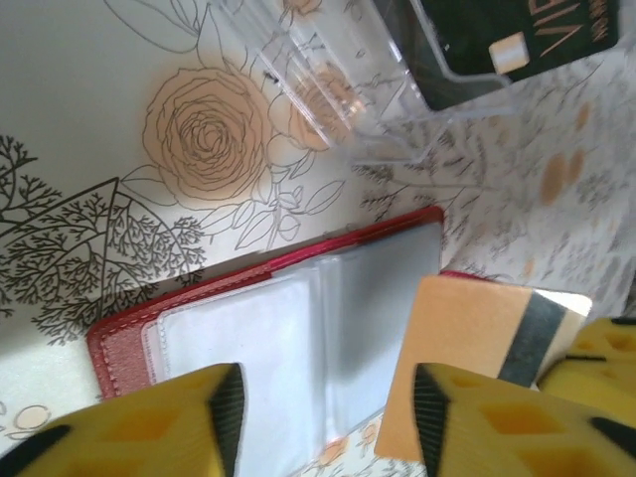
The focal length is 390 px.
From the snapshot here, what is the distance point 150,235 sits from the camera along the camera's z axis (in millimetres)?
110

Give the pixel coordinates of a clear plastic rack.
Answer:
(338,89)

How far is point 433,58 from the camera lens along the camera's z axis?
115 mm

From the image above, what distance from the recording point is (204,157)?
11.4 cm

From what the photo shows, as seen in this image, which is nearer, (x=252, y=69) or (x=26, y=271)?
(x=26, y=271)

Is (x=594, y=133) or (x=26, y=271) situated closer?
(x=26, y=271)

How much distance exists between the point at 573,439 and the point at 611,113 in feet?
1.189

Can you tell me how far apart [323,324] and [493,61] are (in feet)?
0.350

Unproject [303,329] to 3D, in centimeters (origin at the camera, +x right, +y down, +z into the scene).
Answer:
(-0.7, 3.4, 14.7)

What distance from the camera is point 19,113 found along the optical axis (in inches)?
3.35

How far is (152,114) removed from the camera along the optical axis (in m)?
0.102

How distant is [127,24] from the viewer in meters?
0.093

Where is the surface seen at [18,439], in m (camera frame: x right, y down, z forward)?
(-0.080, 0.053, 0.102)

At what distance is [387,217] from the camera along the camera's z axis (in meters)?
0.174

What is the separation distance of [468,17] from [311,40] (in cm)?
4.9

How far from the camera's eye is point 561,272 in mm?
348

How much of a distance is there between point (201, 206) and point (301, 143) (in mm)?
41

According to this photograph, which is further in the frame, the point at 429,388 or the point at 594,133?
the point at 594,133
